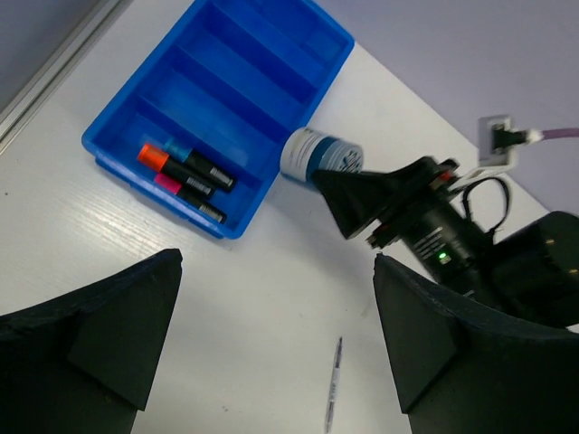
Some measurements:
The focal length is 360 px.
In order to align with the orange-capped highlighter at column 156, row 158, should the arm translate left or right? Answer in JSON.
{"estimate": "left"}

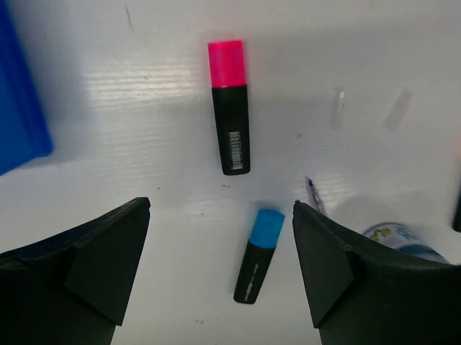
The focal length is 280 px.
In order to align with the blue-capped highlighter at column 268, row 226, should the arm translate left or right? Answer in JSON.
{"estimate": "right"}

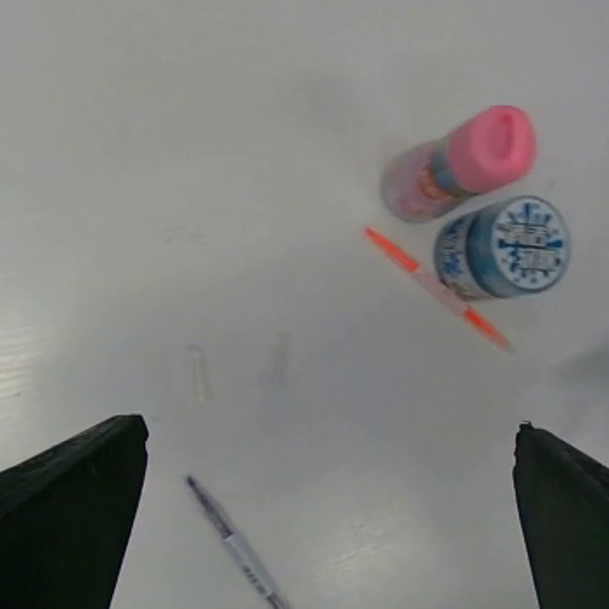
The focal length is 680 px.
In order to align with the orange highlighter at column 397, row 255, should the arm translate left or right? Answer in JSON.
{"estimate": "right"}

